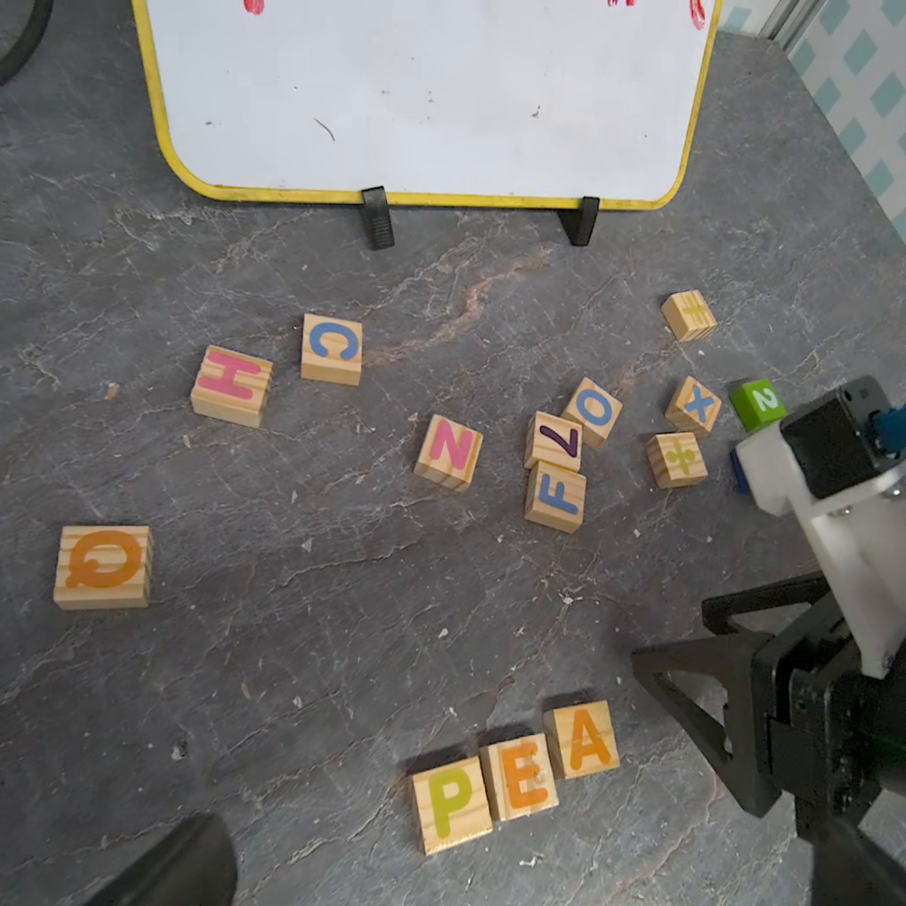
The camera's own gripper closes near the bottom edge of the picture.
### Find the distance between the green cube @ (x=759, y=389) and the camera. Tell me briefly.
About 42.5 cm from the camera.

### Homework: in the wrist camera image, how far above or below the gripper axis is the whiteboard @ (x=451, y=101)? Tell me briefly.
You need 13.3 cm up.

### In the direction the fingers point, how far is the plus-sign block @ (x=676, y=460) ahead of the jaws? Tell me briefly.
It's 28.5 cm.

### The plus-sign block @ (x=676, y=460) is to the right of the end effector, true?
Yes.

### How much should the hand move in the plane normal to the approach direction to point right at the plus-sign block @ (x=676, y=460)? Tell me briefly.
Go 10.2 cm right and 5.1 cm down.

